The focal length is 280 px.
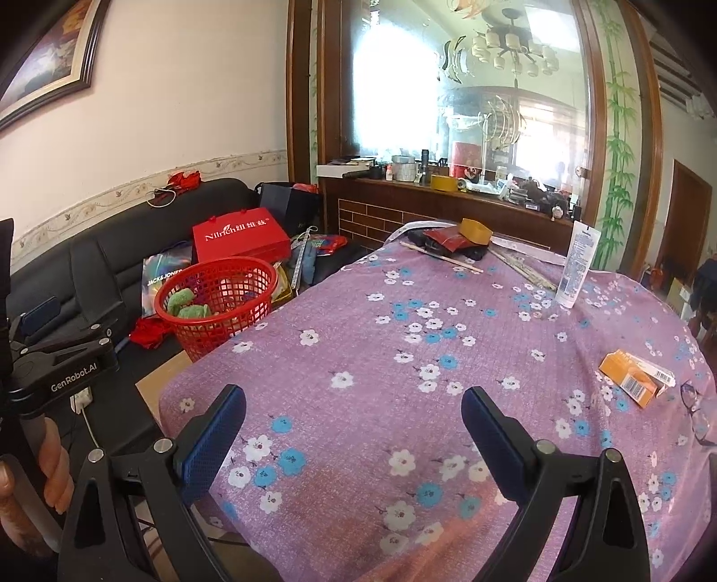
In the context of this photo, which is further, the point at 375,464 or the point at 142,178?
the point at 142,178

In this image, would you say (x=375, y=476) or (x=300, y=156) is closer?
(x=375, y=476)

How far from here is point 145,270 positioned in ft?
2.814

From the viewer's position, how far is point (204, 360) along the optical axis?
29.3 centimetres

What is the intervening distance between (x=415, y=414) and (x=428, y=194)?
2.996ft

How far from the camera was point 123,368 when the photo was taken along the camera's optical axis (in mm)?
686

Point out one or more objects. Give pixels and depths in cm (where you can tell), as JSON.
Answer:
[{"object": "orange carton", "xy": [633, 380]}, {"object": "white tube", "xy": [578, 263], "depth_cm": 36.7}, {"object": "desk", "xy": [359, 358], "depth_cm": 31.0}]

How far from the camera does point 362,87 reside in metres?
1.133

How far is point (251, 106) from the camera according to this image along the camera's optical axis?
1.229 m

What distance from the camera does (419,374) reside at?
0.289 meters

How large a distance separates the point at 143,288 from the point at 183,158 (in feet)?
2.493

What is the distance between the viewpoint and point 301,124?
4.231 feet

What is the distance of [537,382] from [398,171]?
1.021 m

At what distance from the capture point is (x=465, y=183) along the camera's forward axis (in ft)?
2.990

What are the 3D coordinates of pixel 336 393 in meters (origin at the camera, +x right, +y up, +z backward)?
(-0.017, -0.084, -0.267)

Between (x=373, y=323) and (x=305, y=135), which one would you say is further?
(x=305, y=135)

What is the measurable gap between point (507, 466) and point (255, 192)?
151.7 cm

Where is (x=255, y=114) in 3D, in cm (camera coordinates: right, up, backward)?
(-59.1, 118.0, -127.9)
